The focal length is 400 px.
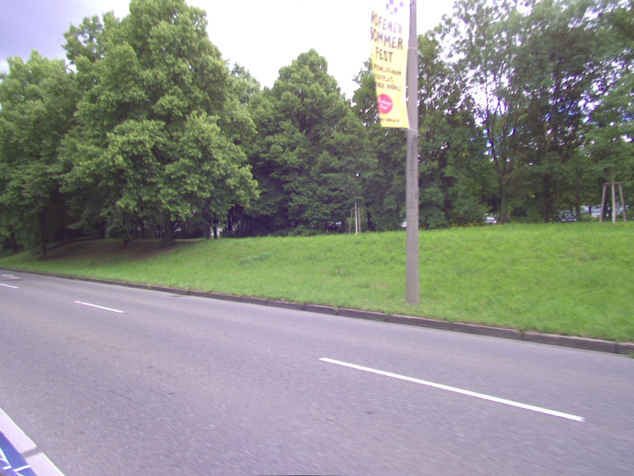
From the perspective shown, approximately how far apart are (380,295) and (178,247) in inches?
734

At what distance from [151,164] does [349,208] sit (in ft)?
62.1

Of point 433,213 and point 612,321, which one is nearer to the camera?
point 612,321

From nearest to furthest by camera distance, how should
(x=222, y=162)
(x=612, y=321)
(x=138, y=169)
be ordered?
1. (x=612, y=321)
2. (x=138, y=169)
3. (x=222, y=162)

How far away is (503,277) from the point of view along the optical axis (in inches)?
395

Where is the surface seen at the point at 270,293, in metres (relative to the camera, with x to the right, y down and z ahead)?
(-1.29, 1.48, 10.86)

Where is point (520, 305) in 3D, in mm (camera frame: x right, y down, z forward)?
(4029, 1296, 7998)

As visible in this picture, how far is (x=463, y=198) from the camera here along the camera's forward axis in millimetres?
31296

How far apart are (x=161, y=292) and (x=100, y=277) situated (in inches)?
228

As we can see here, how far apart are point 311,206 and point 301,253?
19.0 metres

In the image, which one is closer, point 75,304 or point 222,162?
point 75,304

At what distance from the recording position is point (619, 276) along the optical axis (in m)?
9.02

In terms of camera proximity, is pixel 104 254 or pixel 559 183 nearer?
pixel 104 254

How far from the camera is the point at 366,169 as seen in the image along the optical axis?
116ft

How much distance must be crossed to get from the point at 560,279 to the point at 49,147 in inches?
1150

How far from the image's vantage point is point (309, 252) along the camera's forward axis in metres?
16.3

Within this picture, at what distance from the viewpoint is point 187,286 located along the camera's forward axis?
43.7 feet

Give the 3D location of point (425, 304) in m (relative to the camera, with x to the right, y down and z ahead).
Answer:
(2.39, 1.43, 8.81)

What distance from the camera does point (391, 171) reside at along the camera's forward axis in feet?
106

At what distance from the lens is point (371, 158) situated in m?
35.6

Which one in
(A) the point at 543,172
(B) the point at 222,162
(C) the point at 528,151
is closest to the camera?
(B) the point at 222,162

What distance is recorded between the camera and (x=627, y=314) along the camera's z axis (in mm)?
6787

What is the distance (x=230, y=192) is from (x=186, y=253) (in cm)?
439
